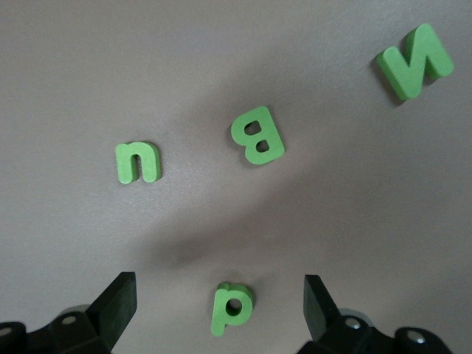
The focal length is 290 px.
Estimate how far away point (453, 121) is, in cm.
17.0
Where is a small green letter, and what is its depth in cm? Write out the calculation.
Position in the image: (259, 114)
Endpoints: (245, 113), (267, 162)
Apparent size = √((267 - 245)² + (162 - 113)²) = 54 px
Real size ≈ 3.1 cm
Depth = focal length · real size / apparent size = 290 · 3.1 / 54 = 16.6 cm
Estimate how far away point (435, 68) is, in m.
0.16
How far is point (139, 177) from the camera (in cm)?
17.4
